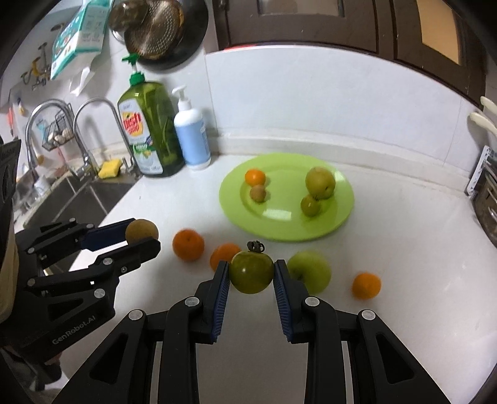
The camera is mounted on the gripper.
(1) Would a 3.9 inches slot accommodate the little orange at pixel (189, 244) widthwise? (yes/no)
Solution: yes
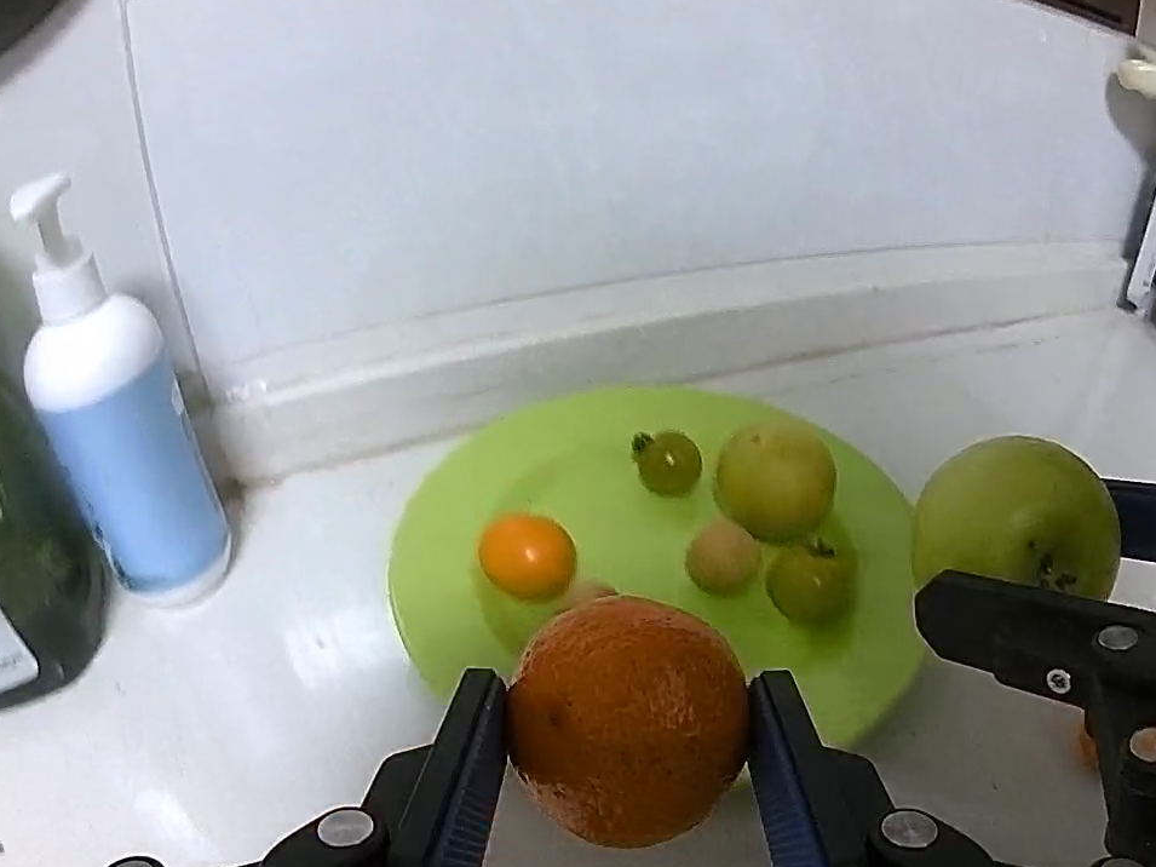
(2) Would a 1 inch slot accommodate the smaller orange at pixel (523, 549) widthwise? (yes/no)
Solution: no
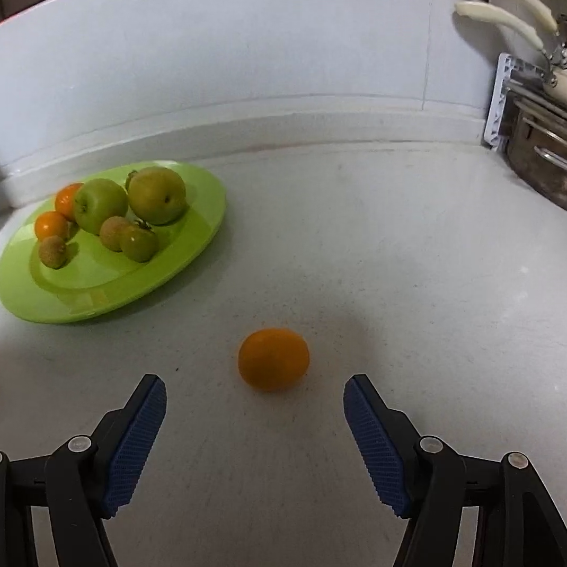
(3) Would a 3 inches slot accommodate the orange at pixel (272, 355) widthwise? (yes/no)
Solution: yes
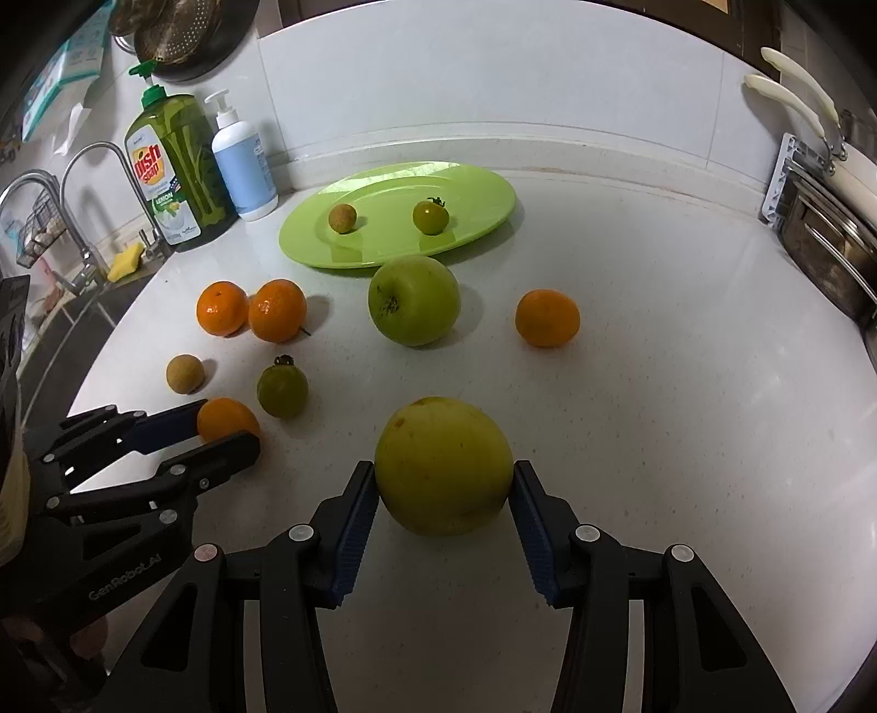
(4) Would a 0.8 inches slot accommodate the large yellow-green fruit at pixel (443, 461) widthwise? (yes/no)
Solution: no
